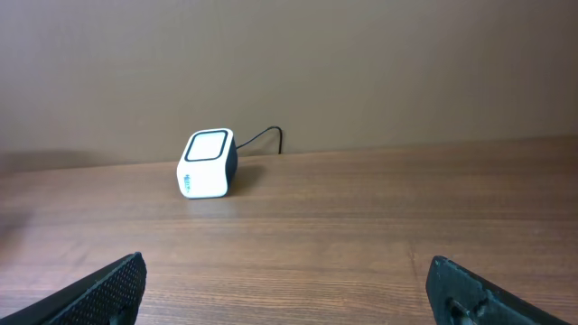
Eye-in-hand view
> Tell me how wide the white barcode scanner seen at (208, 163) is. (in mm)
102 mm
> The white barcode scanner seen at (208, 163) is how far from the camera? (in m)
0.500 m
